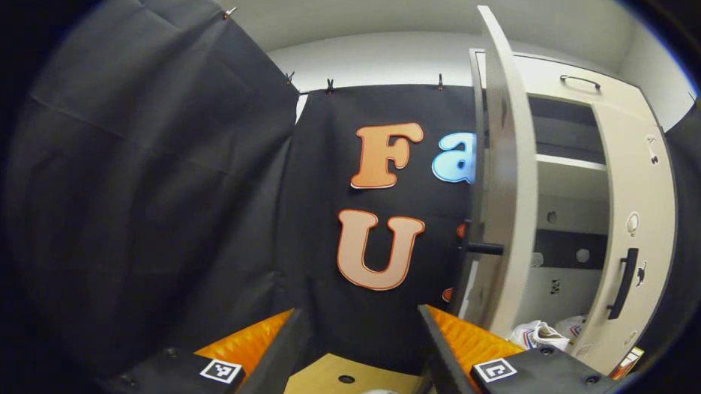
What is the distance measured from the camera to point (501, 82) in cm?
18.4

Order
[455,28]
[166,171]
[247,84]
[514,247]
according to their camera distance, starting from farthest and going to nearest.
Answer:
[455,28], [247,84], [166,171], [514,247]

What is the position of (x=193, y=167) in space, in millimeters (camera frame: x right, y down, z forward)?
(-440, -96, 566)

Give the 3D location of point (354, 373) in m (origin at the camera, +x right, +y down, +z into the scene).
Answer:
(0.008, 0.748, 0.668)

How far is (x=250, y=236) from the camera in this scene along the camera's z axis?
773 millimetres

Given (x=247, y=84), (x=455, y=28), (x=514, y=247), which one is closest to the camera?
(x=514, y=247)

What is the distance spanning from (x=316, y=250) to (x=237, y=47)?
94.2 cm

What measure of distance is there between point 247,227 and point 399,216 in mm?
539

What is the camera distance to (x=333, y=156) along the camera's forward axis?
39.35 inches

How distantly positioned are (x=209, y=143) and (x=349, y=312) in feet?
2.741

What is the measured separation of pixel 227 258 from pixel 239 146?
0.423m

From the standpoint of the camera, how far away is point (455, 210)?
2.531 ft

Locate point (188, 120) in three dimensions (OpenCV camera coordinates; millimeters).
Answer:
(-451, -241, 526)

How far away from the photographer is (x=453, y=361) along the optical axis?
0.235ft

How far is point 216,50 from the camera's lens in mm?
548

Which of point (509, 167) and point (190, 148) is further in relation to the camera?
point (190, 148)

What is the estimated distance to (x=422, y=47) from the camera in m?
1.413

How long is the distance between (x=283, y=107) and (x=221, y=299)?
88.0cm

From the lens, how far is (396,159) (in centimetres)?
89.0

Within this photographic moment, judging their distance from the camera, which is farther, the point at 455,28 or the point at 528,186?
the point at 455,28

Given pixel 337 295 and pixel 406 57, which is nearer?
pixel 337 295

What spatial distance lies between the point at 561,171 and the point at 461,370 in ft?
1.727

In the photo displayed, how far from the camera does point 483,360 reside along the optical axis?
0.221ft
